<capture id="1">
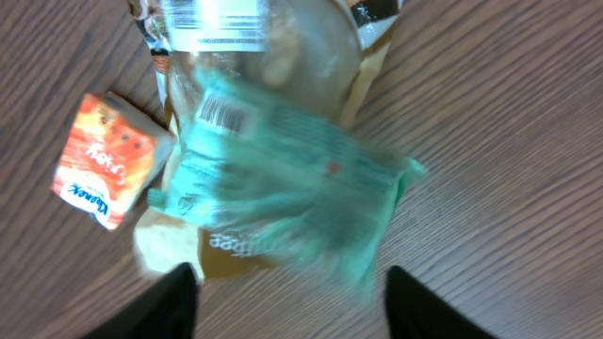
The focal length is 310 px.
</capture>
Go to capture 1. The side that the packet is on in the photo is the left.
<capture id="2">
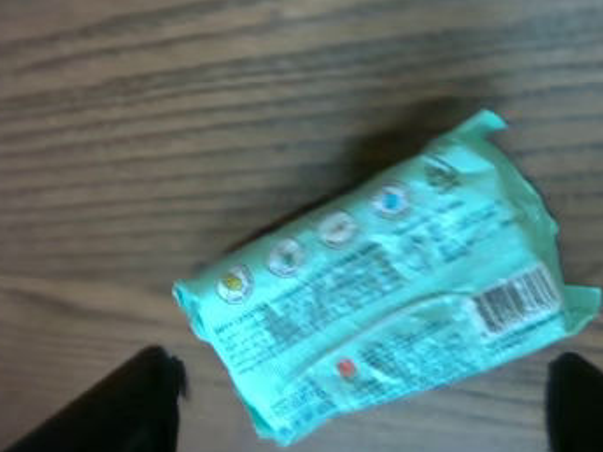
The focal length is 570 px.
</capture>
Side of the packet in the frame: right.
